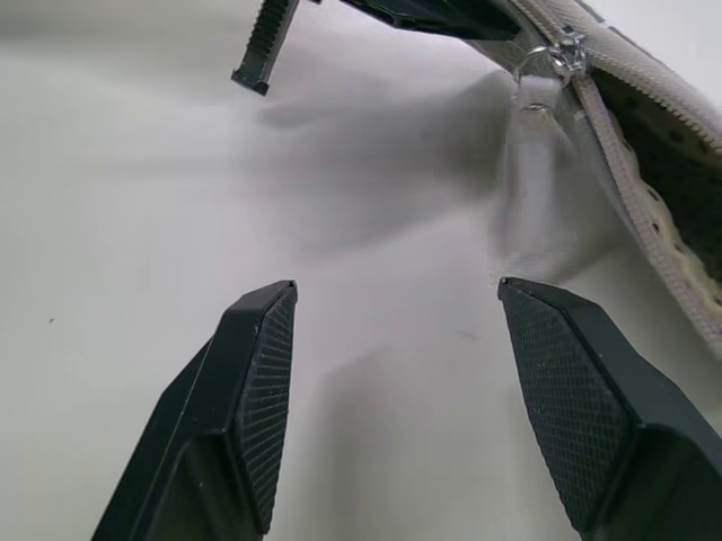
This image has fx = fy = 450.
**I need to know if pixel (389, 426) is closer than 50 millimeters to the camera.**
No

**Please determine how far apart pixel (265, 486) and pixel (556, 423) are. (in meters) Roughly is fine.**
Approx. 0.05 meters

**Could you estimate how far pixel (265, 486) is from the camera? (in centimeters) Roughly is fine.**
Approx. 7 centimeters

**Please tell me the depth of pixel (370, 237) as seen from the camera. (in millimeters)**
Approx. 158 millimeters

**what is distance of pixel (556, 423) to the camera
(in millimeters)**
Approx. 74 millimeters

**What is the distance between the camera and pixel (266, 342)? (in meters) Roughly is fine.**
Approx. 0.07 meters

